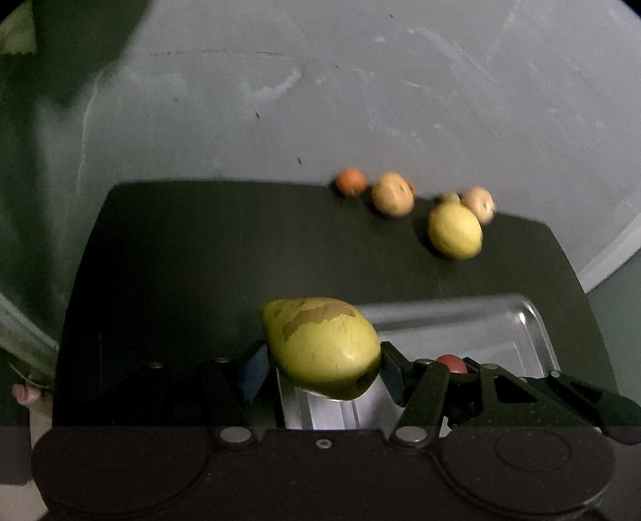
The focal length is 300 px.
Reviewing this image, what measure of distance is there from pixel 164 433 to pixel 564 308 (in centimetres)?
46.8

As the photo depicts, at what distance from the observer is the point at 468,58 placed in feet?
0.708

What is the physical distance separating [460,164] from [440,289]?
0.169 metres

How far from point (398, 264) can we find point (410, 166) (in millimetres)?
124

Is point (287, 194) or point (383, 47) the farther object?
point (287, 194)

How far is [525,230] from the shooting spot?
1.359 ft

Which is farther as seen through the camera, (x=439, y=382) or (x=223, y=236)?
(x=223, y=236)

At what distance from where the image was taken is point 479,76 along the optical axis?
23.4 centimetres

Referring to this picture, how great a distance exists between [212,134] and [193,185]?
0.191ft

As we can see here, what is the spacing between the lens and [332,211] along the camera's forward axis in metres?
0.300

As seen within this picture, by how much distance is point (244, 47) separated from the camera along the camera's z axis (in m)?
0.181

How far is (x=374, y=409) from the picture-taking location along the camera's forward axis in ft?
0.657

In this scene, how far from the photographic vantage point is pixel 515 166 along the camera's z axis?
0.347 metres

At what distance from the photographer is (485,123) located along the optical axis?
285 mm

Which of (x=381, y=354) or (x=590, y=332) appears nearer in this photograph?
(x=381, y=354)

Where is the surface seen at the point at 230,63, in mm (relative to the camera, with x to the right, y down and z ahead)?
(-90, -174, 190)

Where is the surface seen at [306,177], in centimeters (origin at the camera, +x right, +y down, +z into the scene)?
(-3.5, -10.3, 31.1)
